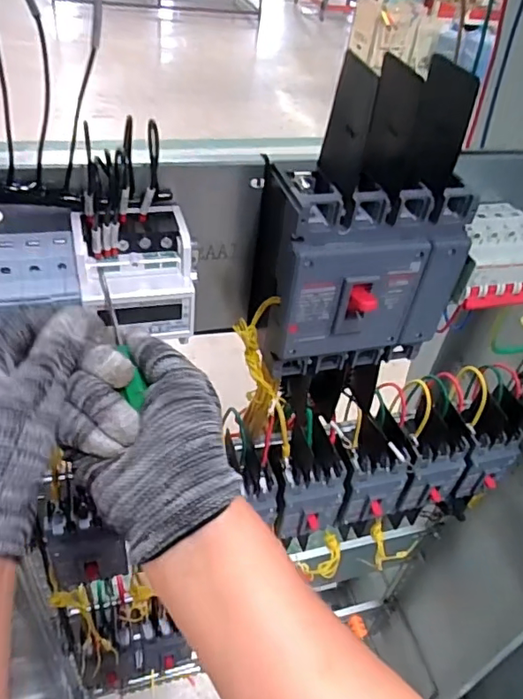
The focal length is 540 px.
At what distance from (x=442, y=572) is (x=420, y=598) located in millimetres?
122

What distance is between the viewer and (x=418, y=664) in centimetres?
112.1

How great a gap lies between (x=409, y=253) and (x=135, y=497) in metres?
0.26

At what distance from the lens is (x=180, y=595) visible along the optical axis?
0.847 feet

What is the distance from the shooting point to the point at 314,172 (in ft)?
1.30

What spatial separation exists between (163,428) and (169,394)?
0.02 m

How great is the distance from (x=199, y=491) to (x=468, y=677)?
95.2 cm

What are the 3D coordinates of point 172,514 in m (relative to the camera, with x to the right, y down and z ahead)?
(-0.042, 0.078, 0.257)

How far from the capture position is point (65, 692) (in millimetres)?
983

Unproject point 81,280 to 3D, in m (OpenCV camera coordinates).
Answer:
(-0.119, -0.046, 0.359)

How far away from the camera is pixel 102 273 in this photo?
366 mm

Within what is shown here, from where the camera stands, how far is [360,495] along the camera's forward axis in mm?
647

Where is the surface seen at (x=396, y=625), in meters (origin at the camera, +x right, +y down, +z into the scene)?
(0.288, 0.588, 1.164)

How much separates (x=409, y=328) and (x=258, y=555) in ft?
0.84

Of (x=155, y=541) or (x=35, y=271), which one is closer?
(x=155, y=541)

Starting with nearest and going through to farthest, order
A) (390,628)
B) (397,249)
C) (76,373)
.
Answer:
(76,373) < (397,249) < (390,628)

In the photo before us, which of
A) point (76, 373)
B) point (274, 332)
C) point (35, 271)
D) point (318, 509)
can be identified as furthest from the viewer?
point (318, 509)

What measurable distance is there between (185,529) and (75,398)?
0.09 metres

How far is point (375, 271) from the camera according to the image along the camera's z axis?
1.293ft

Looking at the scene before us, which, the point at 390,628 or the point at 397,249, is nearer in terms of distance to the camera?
the point at 397,249

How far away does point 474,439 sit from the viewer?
67.5 centimetres

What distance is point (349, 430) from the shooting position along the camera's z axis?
66.0cm
